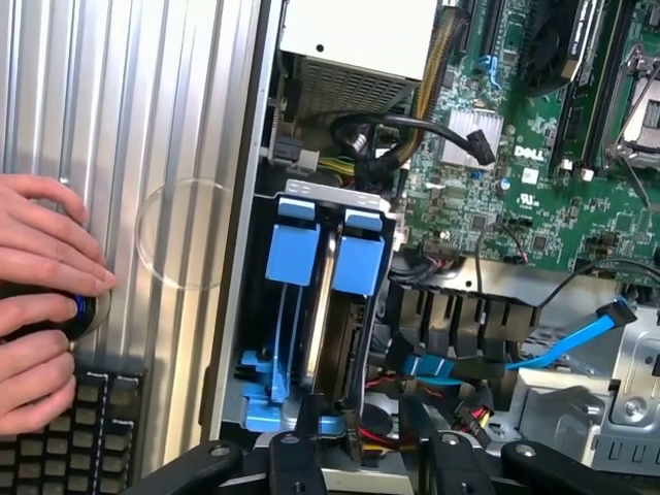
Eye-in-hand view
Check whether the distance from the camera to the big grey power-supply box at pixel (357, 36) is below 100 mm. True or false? false
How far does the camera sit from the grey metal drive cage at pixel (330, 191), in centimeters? approx. 18.8 cm
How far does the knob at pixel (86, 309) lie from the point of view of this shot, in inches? approx. 12.5 in
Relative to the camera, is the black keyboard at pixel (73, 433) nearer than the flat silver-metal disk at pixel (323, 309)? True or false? false
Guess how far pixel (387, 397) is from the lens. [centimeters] approx. 26.5 cm
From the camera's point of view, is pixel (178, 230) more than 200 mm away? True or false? true
